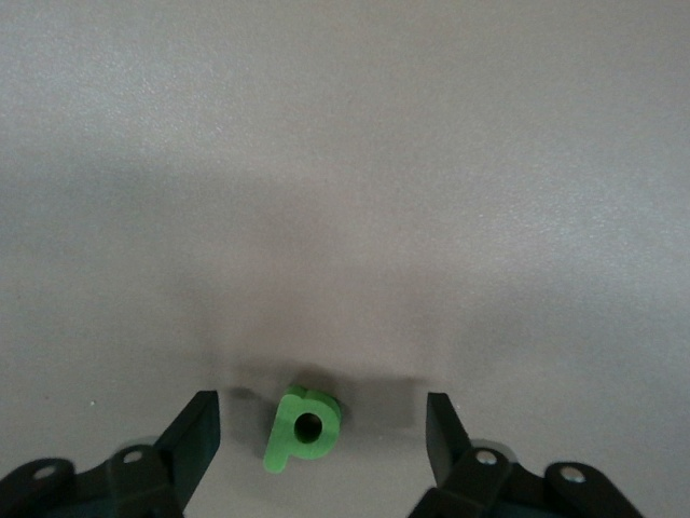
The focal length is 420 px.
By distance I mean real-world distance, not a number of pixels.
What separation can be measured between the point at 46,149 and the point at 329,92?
0.336 ft

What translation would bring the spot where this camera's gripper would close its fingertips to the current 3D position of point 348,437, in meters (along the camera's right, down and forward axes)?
(0.010, 0.005, -0.004)

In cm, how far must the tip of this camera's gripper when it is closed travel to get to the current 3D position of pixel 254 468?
3.2

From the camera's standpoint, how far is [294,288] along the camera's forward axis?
0.503 ft

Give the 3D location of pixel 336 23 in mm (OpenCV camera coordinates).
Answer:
(-4, -82, 142)

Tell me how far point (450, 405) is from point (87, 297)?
13.6 centimetres

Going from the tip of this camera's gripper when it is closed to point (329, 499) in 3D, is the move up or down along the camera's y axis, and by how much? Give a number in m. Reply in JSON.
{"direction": "down", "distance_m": 0.030}

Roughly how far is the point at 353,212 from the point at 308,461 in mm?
97

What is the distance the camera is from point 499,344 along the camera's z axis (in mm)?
156

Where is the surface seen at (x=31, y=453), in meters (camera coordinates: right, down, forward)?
(-0.123, 0.074, 0.161)

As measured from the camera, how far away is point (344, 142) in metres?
0.147

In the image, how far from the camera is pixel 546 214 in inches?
5.93

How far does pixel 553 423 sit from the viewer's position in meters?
0.160

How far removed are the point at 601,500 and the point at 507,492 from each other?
0.064 feet

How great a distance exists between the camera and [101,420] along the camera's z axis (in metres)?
0.159

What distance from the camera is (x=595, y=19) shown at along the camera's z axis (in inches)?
5.61

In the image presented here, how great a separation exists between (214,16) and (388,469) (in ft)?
0.582

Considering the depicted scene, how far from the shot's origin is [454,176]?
14.9 centimetres

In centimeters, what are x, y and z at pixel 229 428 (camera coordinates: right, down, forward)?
(-4.6, 6.4, 16.0)

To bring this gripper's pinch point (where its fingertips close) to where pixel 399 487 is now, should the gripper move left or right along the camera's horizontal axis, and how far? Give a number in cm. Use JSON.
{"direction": "right", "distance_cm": 3.0}

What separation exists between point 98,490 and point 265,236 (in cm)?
8.8

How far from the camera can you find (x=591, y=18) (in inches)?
5.61
